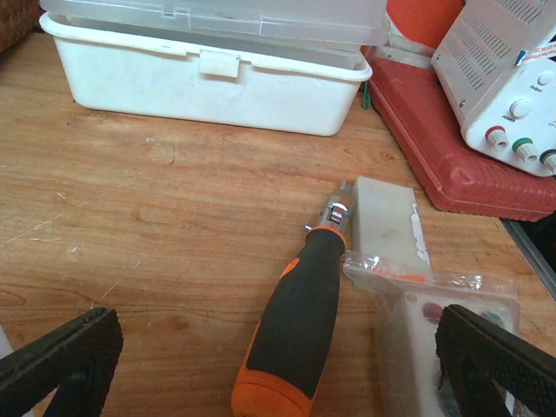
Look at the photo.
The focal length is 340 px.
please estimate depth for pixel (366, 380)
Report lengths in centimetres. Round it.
Looks like 18 centimetres.
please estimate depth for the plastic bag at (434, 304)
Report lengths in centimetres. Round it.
Looks like 18 centimetres.
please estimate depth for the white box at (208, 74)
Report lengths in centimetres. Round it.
Looks like 28 centimetres.
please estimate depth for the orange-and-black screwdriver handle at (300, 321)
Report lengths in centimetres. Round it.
Looks like 16 centimetres.
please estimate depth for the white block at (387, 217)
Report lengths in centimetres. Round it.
Looks like 25 centimetres.
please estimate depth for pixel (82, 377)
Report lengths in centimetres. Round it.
Looks like 8 centimetres.
